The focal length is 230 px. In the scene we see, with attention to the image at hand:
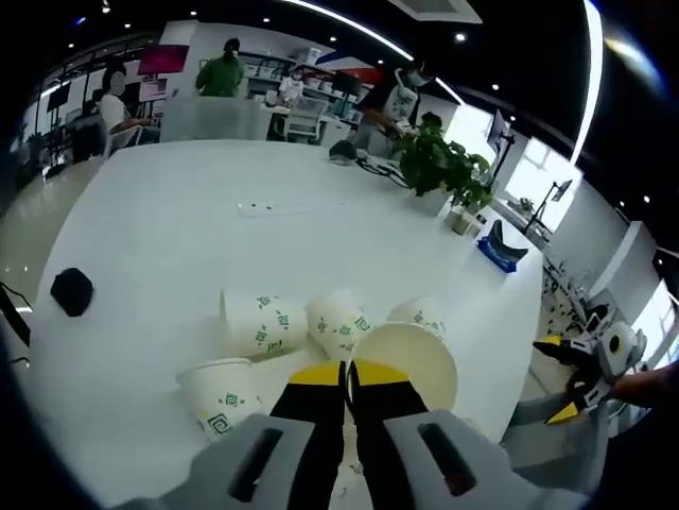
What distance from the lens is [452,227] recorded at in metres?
0.726

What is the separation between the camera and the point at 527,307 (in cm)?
49.5

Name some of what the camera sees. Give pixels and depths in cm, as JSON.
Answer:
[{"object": "white paper cup", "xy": [408, 362], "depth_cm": 12.5}, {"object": "upright cup", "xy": [218, 393], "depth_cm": 11.7}, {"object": "potted plant", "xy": [435, 159], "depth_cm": 58.6}, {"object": "white table", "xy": [191, 202], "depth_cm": 37.0}]

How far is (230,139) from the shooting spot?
2.518 feet

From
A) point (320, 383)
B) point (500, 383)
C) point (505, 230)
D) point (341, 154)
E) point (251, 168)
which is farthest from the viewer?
point (505, 230)

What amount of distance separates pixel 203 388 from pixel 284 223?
1.113 ft

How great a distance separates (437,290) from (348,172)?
0.572 m

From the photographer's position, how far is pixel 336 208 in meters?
0.534

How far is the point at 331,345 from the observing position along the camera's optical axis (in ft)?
0.687

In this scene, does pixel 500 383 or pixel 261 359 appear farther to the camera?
pixel 500 383

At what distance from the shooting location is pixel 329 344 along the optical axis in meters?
0.210

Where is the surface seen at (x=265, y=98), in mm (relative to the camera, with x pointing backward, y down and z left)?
(-3602, -3225, 1627)

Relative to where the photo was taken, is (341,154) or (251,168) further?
(341,154)

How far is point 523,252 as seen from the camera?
57.6 cm

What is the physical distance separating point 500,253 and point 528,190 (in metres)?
5.047

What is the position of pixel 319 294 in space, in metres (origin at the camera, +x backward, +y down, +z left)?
(-0.311, 0.056, 0.035)

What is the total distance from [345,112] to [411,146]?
3560 mm

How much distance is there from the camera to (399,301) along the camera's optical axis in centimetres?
35.3
